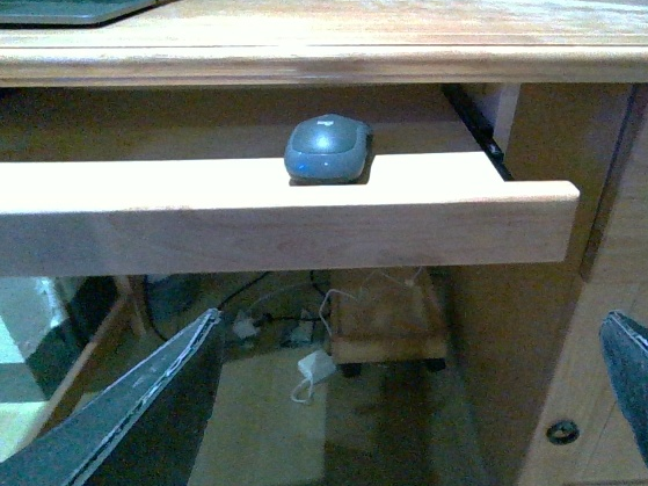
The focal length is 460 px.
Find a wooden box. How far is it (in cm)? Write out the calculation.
Pixel: (383, 324)
Edge pixels: (328, 318), (446, 311)
Size in the image = sqrt((446 - 328)**2 + (318 - 311)**2) = 118 px
Real size ~ 25.2 cm
Depth = focal length * real size / size in the image = 460 * 25.2 / 118 = 98.2 cm
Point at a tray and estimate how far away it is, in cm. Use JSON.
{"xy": [289, 219], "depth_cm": 24.8}
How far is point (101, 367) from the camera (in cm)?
97.5
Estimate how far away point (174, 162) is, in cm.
33.0
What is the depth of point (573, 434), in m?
0.59
